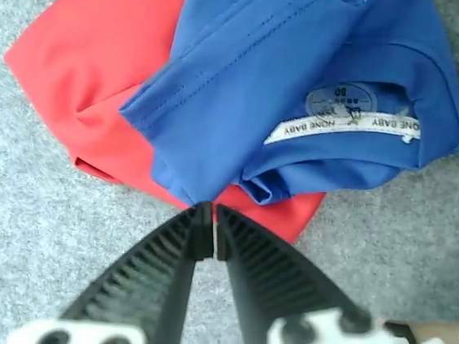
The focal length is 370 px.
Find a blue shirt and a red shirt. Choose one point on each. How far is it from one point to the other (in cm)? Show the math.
Blue shirt: at (300, 77), depth ~ 17.8 cm
Red shirt: at (97, 45), depth ~ 20.2 cm
Offset in the image plane ~ 11.0 cm
Depth offset = 20.2 - 17.8 = 2.4 cm
Straight-line distance = sqrt(offset in the image plane**2 + depth offset**2) = sqrt(11.0**2 + 2.4**2) = 11.3 cm
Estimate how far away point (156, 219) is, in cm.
24.8
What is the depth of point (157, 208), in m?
0.246
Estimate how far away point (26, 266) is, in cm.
27.5
